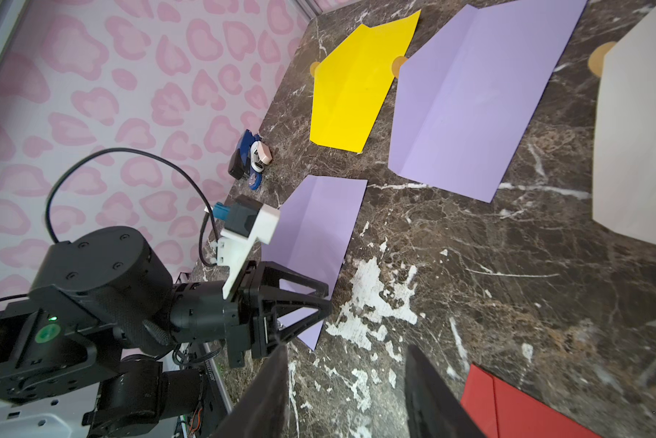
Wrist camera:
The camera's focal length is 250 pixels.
(1) Someone told to hand over the right one of the lavender envelope at (319, 212) and the purple envelope at (472, 81), as seen in this photo, gives the lavender envelope at (319, 212). Was that wrong? Format: JSON
Solution: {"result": "yes"}
(2) If the purple envelope at (472, 81) should be pushed toward the lavender envelope at (319, 212), do the fingers go on its left or right side in the camera image? Format: JSON
Solution: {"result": "right"}
